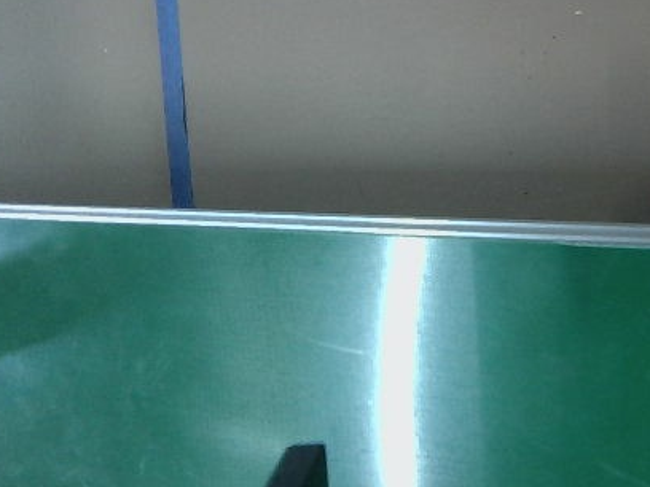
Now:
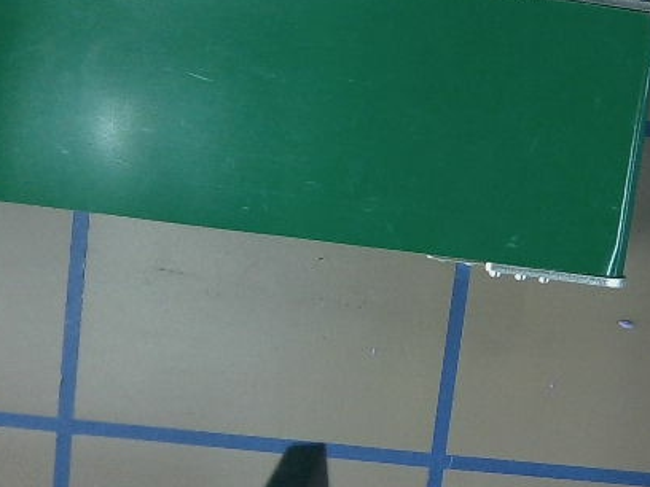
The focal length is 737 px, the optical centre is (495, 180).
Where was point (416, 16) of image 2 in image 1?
out of view
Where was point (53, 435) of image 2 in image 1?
out of view
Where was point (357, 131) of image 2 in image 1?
out of view
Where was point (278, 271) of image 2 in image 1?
out of view
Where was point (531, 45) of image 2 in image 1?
out of view
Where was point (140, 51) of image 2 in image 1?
[202, 401]
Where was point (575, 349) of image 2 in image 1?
out of view
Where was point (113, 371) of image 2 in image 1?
out of view
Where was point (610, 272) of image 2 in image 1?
out of view
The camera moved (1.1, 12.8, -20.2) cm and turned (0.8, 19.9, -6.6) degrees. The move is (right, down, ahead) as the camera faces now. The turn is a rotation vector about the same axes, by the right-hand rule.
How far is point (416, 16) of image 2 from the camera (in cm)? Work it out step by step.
Same point in image 1: out of view, so can't triangulate
Depth ~ 39.6 cm
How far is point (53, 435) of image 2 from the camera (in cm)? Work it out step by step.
Same point in image 1: out of view, so can't triangulate
Depth ~ 48.1 cm
